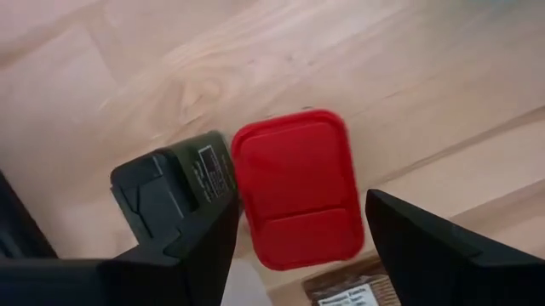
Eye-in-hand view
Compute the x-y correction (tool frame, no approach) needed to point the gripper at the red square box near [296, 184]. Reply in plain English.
The offset is 0.1 cm left and 0.7 cm up.
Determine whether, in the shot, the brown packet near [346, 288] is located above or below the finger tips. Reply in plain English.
In the shot, the brown packet near [346, 288] is below the finger tips.
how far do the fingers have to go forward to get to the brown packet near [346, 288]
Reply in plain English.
Around 6.1 cm forward.
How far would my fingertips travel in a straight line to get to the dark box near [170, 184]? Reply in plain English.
It's 5.5 cm.
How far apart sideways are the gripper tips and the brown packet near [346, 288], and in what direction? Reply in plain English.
4.3 cm right or so.
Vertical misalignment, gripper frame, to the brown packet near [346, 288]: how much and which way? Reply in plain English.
You need 10.7 cm down.
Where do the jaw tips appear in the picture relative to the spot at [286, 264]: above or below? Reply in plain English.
In the picture, the jaw tips are above the spot at [286, 264].
